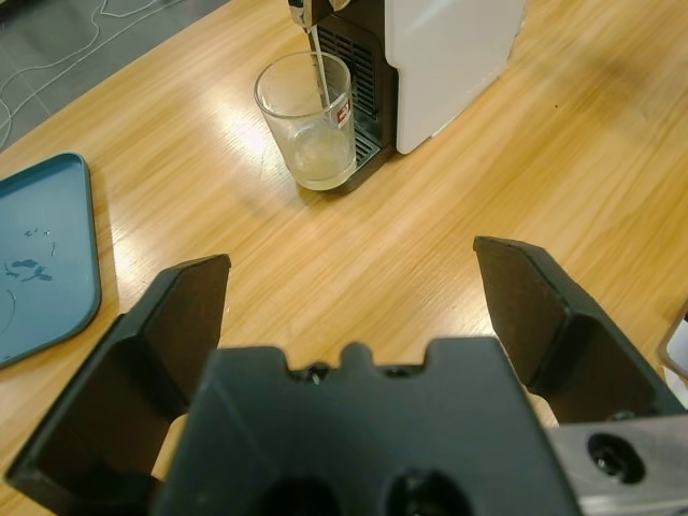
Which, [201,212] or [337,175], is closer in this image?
[337,175]

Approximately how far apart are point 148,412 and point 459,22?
32.2 centimetres

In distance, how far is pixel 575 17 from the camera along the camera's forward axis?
403mm

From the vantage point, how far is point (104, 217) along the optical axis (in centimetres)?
34.4

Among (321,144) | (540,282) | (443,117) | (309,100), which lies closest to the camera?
(540,282)

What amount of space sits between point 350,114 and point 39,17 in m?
3.282

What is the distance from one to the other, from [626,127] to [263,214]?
38.7 centimetres

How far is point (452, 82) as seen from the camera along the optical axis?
30.1 cm

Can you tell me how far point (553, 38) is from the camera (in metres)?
0.390

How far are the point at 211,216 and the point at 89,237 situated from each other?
0.124 metres

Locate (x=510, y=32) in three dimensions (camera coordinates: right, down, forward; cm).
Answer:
(16.0, -24.8, 31.7)

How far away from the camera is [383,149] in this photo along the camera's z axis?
315mm

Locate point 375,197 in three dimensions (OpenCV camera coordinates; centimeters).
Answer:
(2.5, -8.2, 32.1)

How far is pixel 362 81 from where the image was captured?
0.265 metres

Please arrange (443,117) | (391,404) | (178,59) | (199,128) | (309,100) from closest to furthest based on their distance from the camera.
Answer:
1. (391,404)
2. (309,100)
3. (443,117)
4. (199,128)
5. (178,59)

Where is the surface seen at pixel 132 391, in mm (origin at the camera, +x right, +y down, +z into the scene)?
(-50, 26, 73)

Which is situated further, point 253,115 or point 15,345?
point 253,115

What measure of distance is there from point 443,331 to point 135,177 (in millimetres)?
371

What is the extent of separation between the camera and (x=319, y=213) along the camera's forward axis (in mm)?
320

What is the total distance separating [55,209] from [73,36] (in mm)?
2499

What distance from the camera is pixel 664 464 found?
0.142ft

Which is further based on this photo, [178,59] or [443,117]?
[178,59]

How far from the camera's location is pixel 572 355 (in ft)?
0.250
